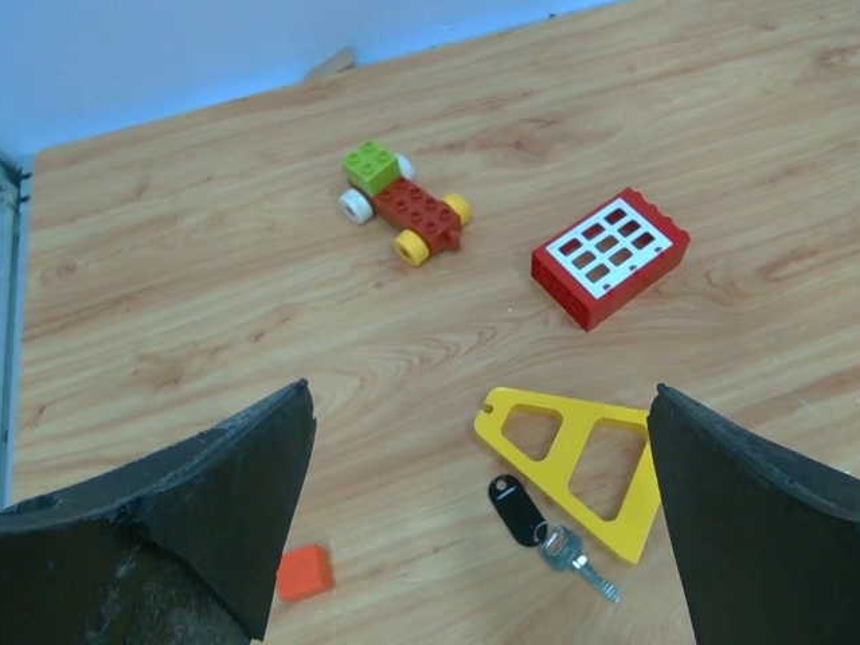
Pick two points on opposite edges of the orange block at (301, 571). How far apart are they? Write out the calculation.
True size: about 2.7 cm
Edges: (294, 549), (310, 595)
Size in the image = sqrt((310 - 294)^2 + (595 - 549)^2) = 49 px
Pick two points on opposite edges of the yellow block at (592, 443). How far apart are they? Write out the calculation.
True size: about 7.5 cm
Edges: (548, 495), (623, 407)
Size in the image = sqrt((623 - 548)^2 + (495 - 407)^2) = 116 px
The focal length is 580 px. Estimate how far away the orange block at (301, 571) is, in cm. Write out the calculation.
Distance = focal length * true size / size in the image = 580 * 2.7 / 49 = 32.0 cm
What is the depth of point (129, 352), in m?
0.432
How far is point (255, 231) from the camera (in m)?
0.479
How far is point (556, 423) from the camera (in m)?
0.386
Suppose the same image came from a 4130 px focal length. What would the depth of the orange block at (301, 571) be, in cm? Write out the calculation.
Distance = focal length * true size / size in the image = 4130 * 2.7 / 49 = 227.6 cm
